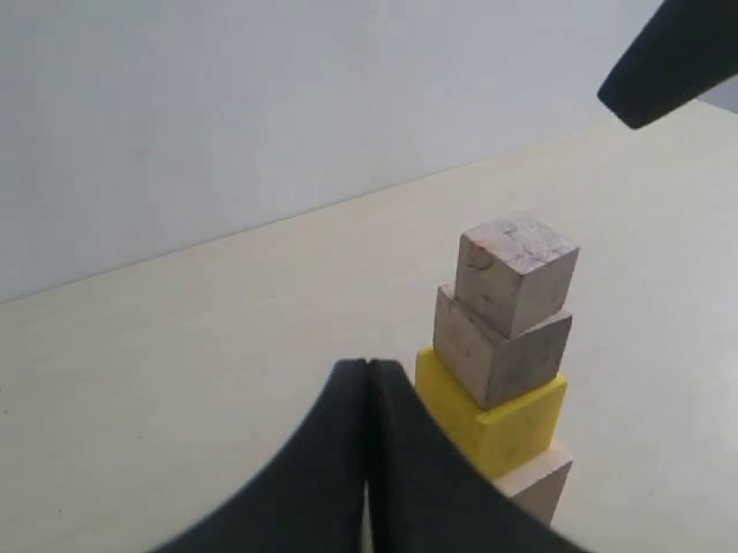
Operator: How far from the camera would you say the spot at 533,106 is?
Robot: 834 mm.
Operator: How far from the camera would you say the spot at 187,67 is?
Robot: 562 mm.
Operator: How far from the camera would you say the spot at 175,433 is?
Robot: 462 mm.
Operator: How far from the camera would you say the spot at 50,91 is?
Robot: 515 mm.
